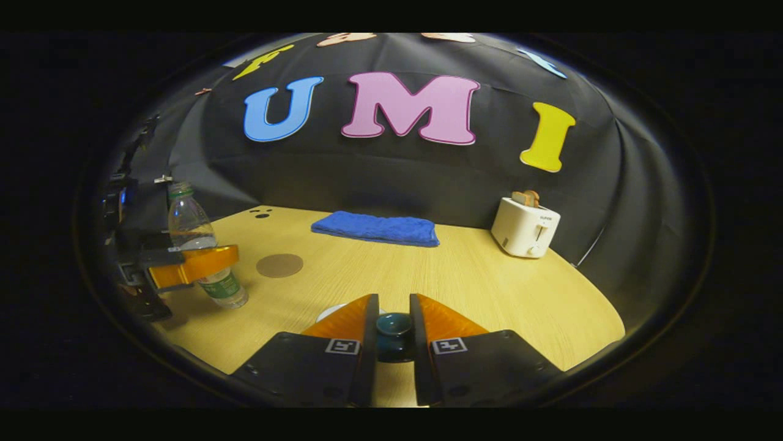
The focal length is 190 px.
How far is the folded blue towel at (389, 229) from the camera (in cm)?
52.4
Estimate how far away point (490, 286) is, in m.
0.302
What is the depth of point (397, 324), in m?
0.105
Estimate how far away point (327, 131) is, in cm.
44.1
